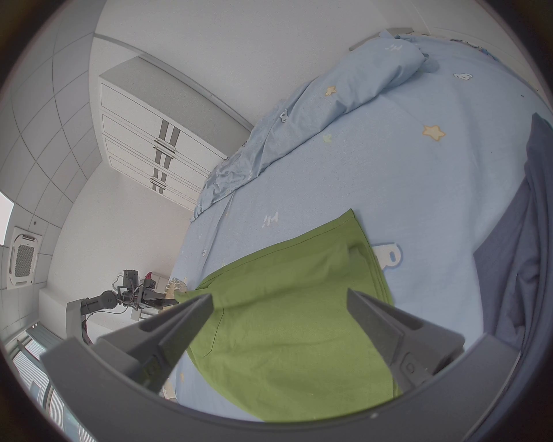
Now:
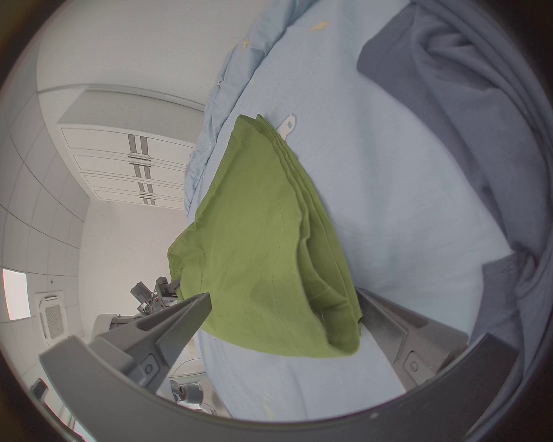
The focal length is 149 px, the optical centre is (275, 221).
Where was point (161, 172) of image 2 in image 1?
[181, 167]
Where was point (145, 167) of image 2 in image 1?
[167, 157]
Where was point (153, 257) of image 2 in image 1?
[142, 243]
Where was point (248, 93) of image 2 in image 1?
[319, 149]
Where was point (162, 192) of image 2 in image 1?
[174, 185]
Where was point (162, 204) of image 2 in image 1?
[170, 196]
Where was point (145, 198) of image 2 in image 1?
[155, 184]
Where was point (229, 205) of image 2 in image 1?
[286, 290]
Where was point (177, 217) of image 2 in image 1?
[179, 214]
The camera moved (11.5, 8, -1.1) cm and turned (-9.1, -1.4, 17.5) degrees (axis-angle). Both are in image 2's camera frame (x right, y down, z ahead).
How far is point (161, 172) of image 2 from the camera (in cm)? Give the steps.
Same point in image 1: (181, 167)
Lens distortion: too large to triangulate
Depth ≈ 135.9 cm
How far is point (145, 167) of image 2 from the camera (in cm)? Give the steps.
Same point in image 1: (167, 157)
Lens distortion: too large to triangulate
Depth ≈ 122.5 cm
